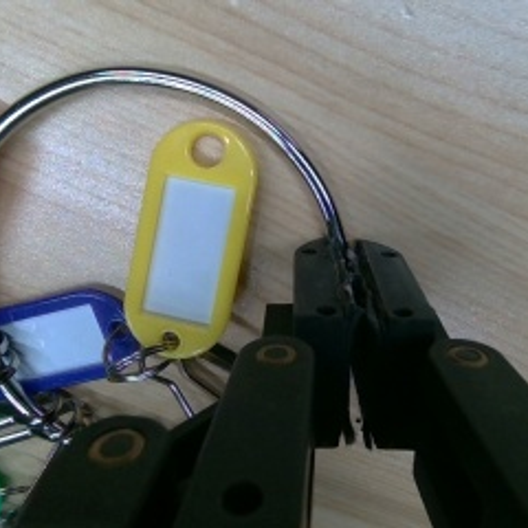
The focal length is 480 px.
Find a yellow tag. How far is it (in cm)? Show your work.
Position in the image: (196, 203)
Opposite edges: (137, 228), (242, 250)
Size in the image = sqrt((242 - 137)^2 + (250 - 228)^2) = 107 px
Real size: about 2.2 cm
Distance = focal length * real size / size in the image = 480 * 2.2 / 107 = 9.9 cm
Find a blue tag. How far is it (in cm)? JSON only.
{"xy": [58, 326], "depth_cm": 10.9}
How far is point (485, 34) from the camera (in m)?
0.093
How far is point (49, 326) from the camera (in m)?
0.109
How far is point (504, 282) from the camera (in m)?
0.110
